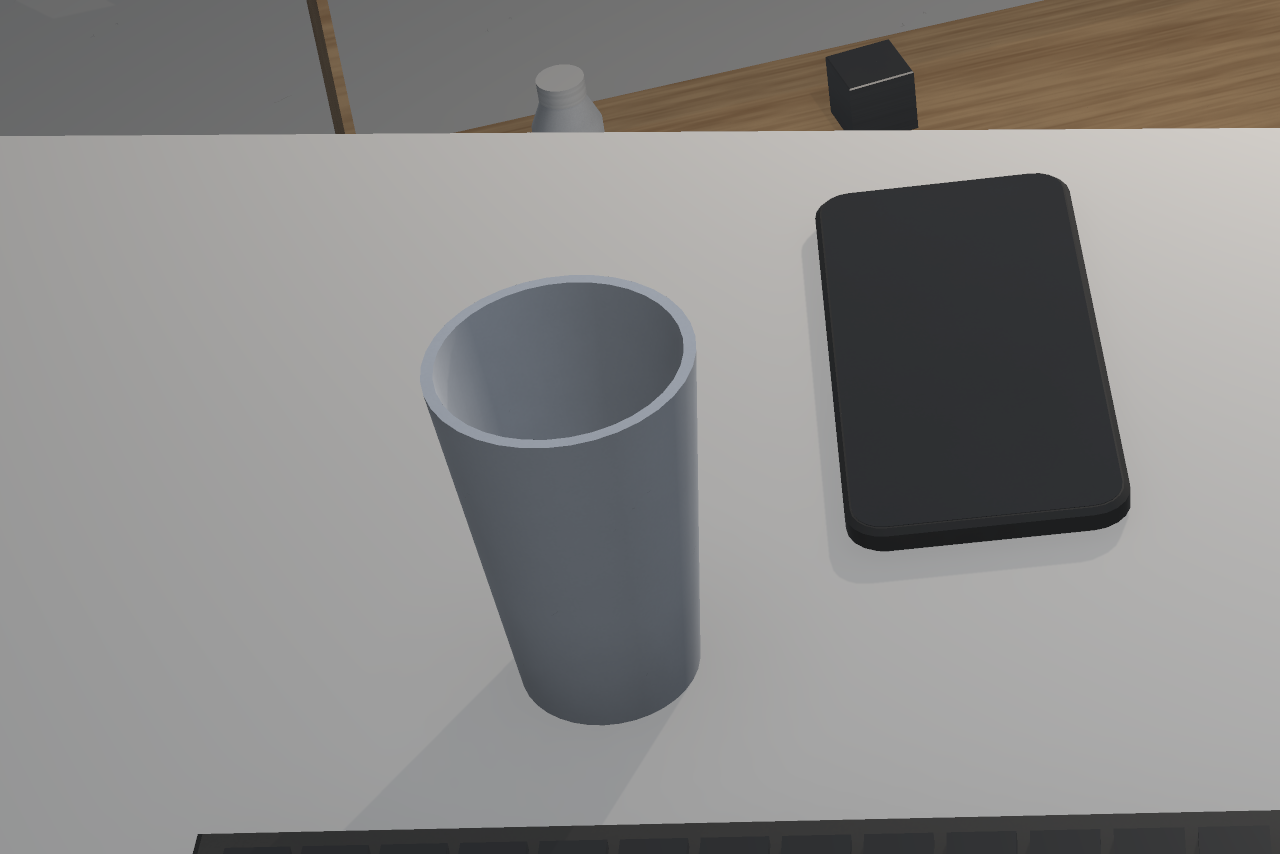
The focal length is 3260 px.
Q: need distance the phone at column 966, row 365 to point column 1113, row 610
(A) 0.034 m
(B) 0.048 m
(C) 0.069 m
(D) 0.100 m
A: (D)
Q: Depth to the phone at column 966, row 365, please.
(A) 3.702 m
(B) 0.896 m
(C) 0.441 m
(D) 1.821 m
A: (B)
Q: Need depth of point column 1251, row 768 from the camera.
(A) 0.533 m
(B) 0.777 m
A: (B)
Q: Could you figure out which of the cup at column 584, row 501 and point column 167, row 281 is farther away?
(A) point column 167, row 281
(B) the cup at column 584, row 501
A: (A)
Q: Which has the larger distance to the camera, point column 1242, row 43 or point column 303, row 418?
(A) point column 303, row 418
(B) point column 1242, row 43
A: (B)
